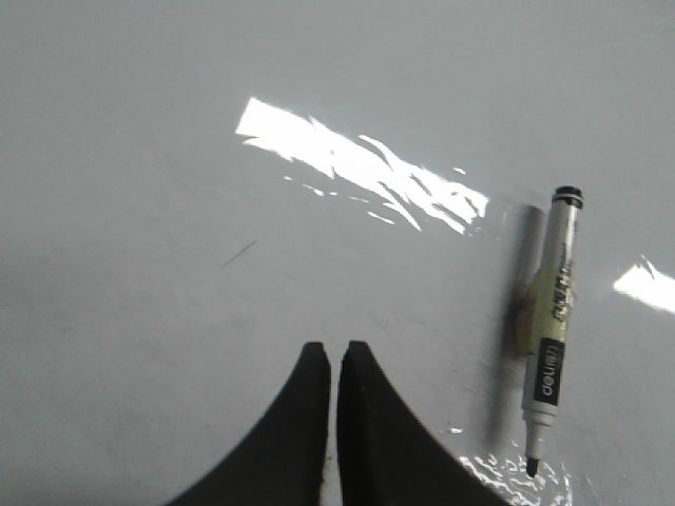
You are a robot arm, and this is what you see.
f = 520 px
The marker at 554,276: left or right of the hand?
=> Right.
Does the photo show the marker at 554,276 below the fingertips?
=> No.
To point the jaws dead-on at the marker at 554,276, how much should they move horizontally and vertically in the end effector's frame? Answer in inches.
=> 4.1 inches right, 1.4 inches down.
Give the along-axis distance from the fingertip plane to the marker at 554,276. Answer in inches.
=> 4.9 inches forward.
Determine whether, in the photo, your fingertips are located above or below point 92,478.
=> Above.
